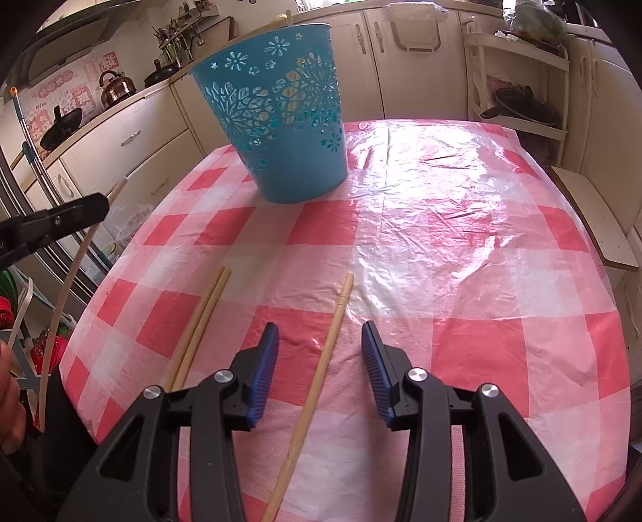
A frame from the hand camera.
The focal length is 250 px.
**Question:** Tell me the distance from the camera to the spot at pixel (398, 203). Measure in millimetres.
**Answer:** 196

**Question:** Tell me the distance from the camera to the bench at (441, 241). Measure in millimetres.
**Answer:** 159

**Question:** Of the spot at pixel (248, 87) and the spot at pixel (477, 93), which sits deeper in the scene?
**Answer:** spot at pixel (477, 93)

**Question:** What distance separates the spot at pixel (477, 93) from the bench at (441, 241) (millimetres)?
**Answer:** 945

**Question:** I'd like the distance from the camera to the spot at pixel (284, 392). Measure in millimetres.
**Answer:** 118

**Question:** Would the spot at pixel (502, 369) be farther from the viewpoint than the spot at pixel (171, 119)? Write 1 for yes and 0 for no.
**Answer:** 0

